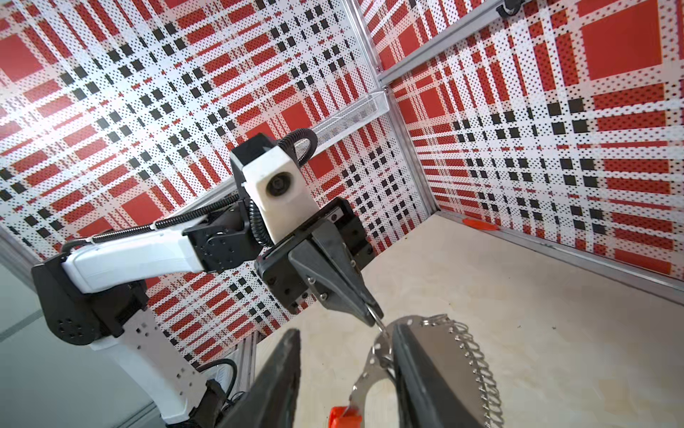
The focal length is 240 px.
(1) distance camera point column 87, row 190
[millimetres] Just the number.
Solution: 605
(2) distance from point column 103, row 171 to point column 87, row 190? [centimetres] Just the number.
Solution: 5.9
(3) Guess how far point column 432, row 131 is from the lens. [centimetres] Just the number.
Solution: 70.4
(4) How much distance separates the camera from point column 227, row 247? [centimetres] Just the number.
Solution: 28.1
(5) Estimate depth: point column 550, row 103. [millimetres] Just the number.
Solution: 408
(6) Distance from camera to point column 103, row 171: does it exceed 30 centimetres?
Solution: yes
